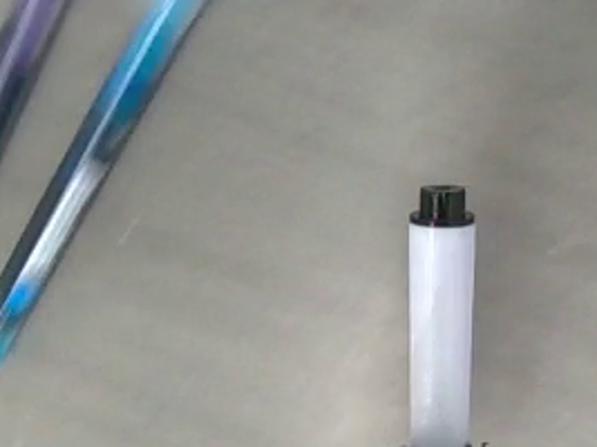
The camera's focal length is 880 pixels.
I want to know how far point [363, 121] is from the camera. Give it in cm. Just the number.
21.4
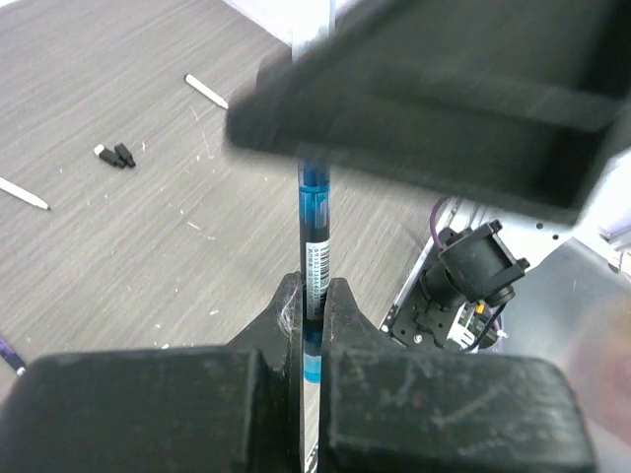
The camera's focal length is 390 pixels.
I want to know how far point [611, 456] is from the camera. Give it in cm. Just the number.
49.8
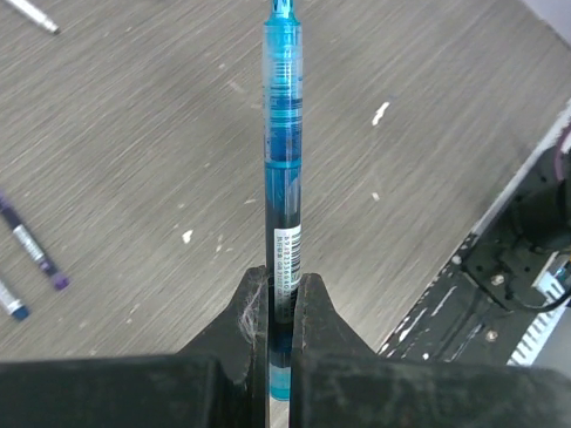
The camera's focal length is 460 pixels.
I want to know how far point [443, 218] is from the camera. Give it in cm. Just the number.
46.4
